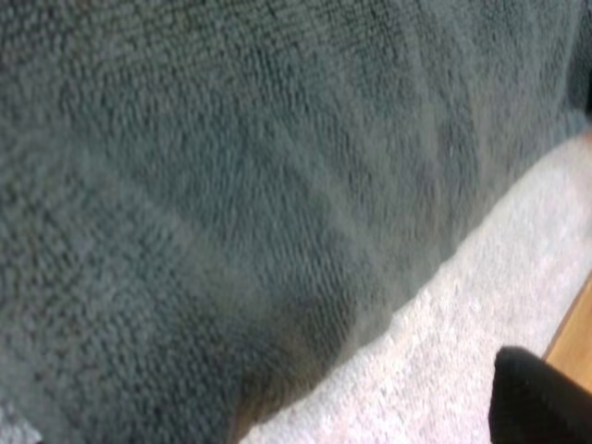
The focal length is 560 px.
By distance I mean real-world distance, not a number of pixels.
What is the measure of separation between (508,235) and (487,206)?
26 millimetres

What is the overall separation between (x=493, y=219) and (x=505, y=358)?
154 mm

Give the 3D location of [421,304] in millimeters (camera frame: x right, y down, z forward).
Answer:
(38, 24, 187)

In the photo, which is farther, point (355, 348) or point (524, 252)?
point (524, 252)

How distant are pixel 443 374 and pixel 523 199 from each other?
8.9 centimetres

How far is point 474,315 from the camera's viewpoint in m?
0.220

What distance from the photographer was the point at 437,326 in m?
0.198

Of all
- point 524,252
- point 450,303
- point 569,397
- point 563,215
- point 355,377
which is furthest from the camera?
point 563,215

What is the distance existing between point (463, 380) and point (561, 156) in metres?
0.127

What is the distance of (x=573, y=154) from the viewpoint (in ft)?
0.952

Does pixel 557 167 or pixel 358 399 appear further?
pixel 557 167

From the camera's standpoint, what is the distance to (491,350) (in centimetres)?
23.8

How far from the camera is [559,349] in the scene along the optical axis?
309mm

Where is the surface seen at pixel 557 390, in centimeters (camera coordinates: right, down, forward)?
(3.0, 1.9, 6.9)

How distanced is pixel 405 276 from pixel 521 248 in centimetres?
9.3

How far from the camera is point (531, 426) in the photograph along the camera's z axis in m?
0.073

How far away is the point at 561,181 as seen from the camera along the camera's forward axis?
0.283m

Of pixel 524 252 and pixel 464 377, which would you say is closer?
pixel 464 377

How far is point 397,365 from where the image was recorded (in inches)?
7.06

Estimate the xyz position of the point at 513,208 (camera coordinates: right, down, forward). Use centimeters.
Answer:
(8.7, -1.0, 23.9)

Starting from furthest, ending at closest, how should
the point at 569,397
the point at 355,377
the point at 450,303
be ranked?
1. the point at 450,303
2. the point at 355,377
3. the point at 569,397

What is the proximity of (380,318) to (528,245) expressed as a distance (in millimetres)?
116

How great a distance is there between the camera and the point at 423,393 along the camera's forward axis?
0.640ft
